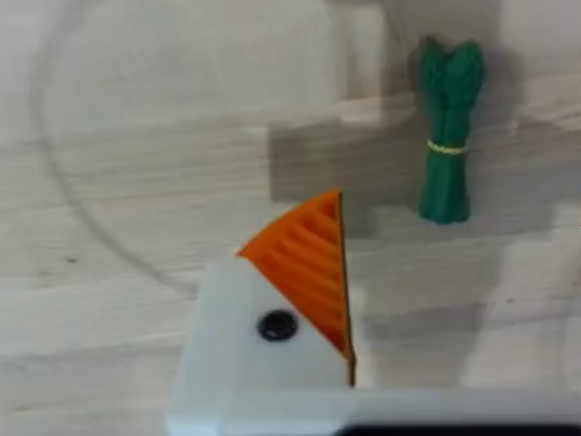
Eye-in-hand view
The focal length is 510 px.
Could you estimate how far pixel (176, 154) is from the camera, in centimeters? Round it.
about 30 centimeters
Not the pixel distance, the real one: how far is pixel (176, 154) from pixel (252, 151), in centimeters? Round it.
about 4 centimeters
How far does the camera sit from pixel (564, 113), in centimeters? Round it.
about 27 centimeters
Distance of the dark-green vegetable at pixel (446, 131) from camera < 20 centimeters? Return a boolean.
false
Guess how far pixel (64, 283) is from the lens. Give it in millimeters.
about 328 millimeters
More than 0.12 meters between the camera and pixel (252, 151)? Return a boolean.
true
